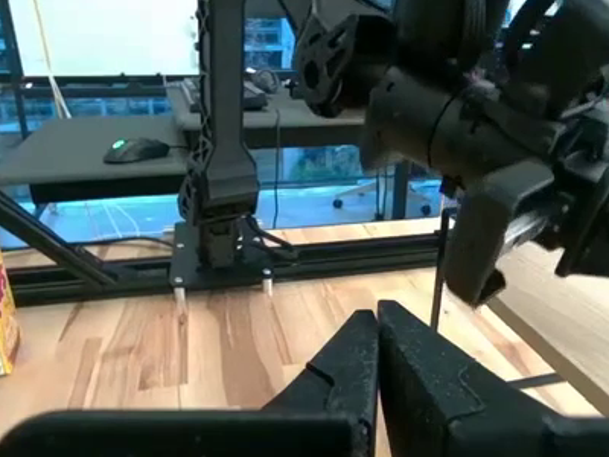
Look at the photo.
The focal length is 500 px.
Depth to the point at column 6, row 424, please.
41.4 cm.

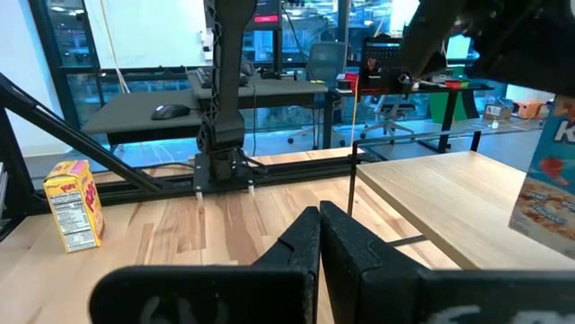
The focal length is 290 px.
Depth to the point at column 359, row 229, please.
7.9 cm.

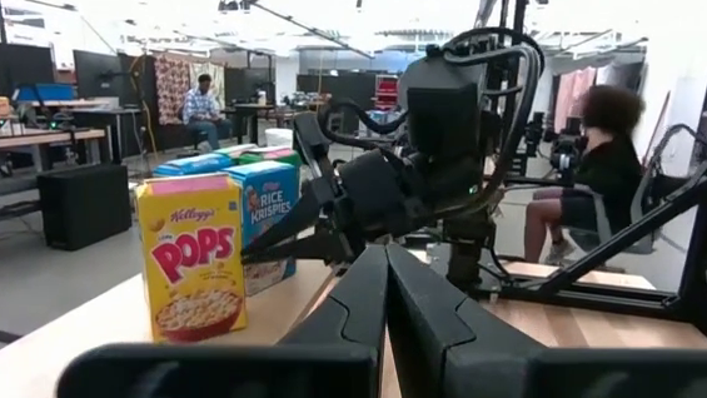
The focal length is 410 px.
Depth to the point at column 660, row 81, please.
457.3 cm.

